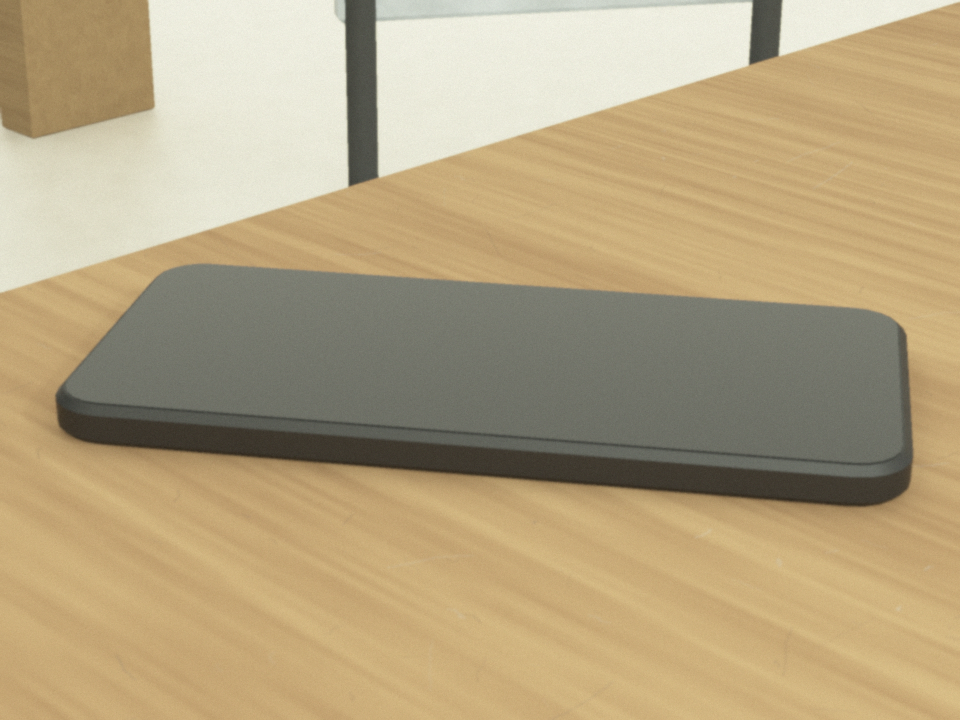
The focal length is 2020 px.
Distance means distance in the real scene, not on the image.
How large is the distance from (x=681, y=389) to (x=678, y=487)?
0.091ft

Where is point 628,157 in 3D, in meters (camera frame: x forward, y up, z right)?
(0.527, 0.053, 0.039)

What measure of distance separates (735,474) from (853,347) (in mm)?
56

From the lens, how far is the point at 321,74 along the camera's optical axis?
388.5cm

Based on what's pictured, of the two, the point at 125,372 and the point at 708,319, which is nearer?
the point at 125,372

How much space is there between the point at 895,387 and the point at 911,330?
0.162ft

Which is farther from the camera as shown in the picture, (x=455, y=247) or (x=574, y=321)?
(x=455, y=247)

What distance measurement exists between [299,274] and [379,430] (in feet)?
0.25

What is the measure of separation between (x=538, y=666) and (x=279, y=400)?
89mm

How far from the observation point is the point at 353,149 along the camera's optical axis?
5.973 ft

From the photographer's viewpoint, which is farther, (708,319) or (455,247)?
(455,247)

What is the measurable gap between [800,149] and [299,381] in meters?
0.21

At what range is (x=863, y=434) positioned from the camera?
14.06 inches

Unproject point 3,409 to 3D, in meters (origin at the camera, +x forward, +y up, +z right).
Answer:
(0.384, -0.009, -0.090)

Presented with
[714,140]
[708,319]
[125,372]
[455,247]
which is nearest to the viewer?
[125,372]

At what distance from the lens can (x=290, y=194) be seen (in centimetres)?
324.0

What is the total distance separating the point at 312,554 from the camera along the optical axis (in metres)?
0.33

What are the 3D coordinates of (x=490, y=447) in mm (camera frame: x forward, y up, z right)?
(355, -15, 2)

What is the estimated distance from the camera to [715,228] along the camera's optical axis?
47.8 centimetres

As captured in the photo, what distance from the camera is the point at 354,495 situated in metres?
0.35

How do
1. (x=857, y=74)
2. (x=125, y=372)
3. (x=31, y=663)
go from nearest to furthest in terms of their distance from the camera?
(x=31, y=663)
(x=125, y=372)
(x=857, y=74)

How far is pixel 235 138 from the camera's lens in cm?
351.0

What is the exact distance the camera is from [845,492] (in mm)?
347
